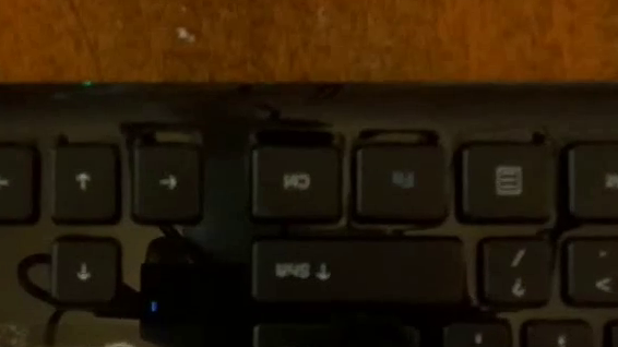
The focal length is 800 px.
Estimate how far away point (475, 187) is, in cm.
18.1
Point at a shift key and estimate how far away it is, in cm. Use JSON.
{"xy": [308, 270], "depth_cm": 18.1}
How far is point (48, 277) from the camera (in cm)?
18.5
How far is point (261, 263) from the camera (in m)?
0.181
